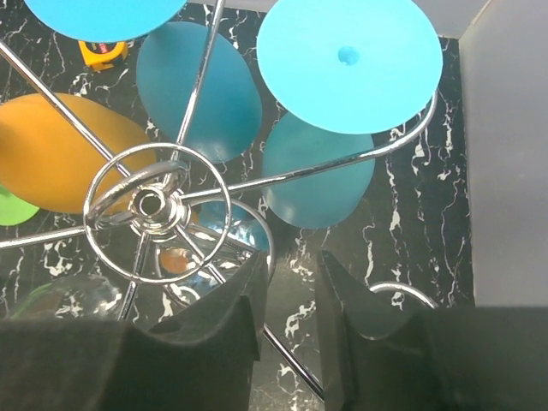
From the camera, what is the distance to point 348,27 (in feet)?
0.494

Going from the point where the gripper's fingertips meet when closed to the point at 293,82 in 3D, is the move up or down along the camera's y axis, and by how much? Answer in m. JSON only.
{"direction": "up", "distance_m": 0.067}

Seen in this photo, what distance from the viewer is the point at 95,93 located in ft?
1.636

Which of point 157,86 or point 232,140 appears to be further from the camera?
point 232,140

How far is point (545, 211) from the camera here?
1.196 feet

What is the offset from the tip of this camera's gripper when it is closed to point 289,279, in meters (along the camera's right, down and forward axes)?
(0.020, 0.074, 0.317)

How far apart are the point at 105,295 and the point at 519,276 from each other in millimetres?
475

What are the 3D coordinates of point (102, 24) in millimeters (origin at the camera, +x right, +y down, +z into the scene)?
(-68, -72, 151)

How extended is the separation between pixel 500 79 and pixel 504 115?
0.175 ft

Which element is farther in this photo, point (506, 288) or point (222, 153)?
point (506, 288)

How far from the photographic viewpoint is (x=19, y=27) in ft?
1.672

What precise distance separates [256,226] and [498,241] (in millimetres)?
301

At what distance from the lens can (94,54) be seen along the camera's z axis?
490 mm

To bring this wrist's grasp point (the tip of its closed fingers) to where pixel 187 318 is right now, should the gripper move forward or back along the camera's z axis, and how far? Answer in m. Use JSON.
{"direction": "back", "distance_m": 0.068}

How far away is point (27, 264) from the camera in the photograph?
1.463 ft

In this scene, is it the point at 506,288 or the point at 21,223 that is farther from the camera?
the point at 21,223

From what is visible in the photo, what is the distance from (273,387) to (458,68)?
52.9 centimetres

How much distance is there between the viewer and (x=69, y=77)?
50.1 centimetres

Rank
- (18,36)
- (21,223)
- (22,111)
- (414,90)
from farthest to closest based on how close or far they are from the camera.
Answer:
(18,36), (21,223), (22,111), (414,90)

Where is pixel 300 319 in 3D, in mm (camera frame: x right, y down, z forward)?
(33, 141, 457)

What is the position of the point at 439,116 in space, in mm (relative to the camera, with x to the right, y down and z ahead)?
(245, -131, 535)

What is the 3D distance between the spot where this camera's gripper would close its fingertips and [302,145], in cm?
8.3

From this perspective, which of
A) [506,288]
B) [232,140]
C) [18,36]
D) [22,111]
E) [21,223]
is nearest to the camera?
[22,111]

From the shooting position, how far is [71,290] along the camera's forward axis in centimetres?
43.8

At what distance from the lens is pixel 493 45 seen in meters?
0.480

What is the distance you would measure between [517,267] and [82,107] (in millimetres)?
451

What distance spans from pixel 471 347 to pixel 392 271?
1.558 feet
